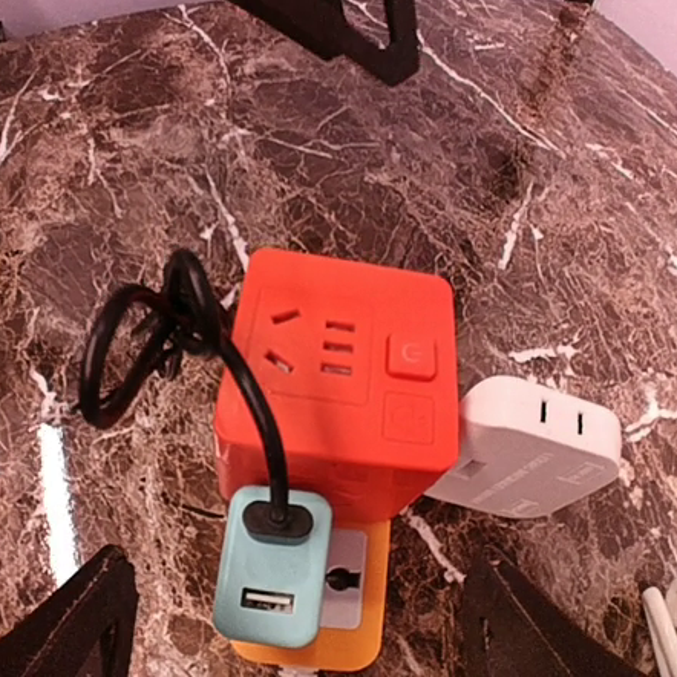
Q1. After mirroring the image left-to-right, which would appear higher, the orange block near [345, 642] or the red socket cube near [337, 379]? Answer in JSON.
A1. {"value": "the red socket cube"}

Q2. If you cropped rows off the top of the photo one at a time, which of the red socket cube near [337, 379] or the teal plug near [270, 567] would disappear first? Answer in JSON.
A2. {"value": "the red socket cube"}

